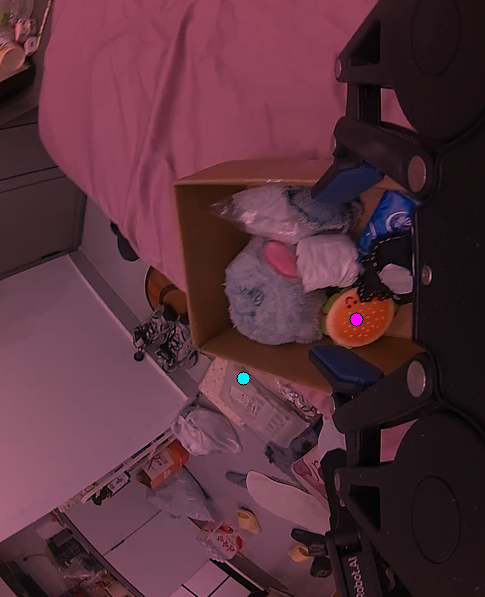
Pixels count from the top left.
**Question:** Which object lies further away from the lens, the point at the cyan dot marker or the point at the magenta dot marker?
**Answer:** The point at the cyan dot marker

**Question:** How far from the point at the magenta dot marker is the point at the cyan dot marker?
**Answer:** 0.849 metres

